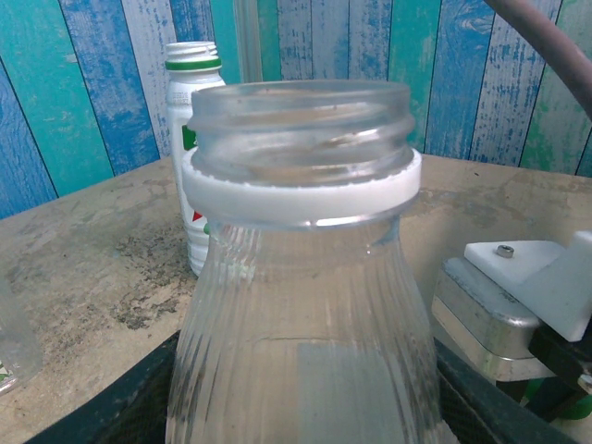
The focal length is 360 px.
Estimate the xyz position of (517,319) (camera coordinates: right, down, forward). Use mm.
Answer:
(64, 28, 104)

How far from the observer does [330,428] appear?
0.062 m

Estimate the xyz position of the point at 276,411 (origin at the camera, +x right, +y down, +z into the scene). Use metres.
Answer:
(-0.004, 0.032, 0.062)

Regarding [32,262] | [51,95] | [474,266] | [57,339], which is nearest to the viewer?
[474,266]

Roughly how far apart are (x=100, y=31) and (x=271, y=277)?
0.633m

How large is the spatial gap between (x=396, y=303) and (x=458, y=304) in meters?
0.070

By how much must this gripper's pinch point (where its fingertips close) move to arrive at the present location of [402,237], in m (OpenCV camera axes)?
(0.114, -0.017, 0.298)

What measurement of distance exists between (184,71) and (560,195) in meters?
0.480

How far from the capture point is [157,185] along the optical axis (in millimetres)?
547

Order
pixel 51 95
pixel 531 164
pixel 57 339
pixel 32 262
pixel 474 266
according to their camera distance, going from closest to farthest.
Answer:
pixel 474 266 → pixel 57 339 → pixel 32 262 → pixel 51 95 → pixel 531 164

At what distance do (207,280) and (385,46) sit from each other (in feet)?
2.247

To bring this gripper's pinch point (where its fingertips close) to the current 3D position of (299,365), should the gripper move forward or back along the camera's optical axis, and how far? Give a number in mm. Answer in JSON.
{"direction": "back", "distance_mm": 32}

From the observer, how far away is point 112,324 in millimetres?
293

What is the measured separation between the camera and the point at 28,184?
0.499m

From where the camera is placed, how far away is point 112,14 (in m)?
0.549

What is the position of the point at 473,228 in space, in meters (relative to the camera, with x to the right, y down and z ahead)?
(0.196, 0.007, 0.402)

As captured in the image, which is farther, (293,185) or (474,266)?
(474,266)

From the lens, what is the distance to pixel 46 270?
36.1 cm

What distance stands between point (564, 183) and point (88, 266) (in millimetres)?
610

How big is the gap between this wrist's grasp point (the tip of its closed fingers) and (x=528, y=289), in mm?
70

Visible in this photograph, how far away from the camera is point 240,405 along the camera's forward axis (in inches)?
2.47

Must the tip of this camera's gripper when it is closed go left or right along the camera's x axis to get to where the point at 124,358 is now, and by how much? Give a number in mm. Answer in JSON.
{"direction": "left", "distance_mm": 127}

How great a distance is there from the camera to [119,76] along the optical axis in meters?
0.577

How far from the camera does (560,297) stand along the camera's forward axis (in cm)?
9.9

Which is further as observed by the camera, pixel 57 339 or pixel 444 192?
pixel 444 192

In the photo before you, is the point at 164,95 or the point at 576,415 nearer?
the point at 576,415

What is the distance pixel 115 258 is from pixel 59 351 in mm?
123
